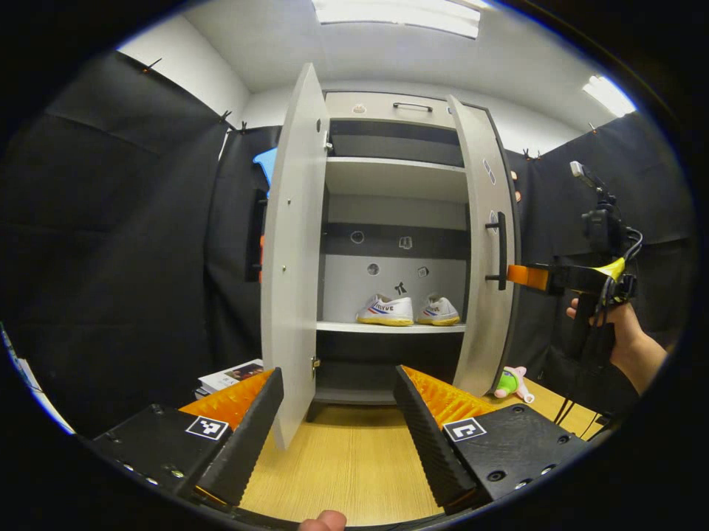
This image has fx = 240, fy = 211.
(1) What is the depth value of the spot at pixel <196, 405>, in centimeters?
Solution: 7.4 cm
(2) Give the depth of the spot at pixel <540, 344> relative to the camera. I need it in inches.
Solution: 32.7 in
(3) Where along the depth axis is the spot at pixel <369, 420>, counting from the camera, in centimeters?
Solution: 49.6 cm
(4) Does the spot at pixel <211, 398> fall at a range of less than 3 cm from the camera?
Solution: no
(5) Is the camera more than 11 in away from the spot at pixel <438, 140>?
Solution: yes
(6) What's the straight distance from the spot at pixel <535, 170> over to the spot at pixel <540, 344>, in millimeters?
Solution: 1044 mm
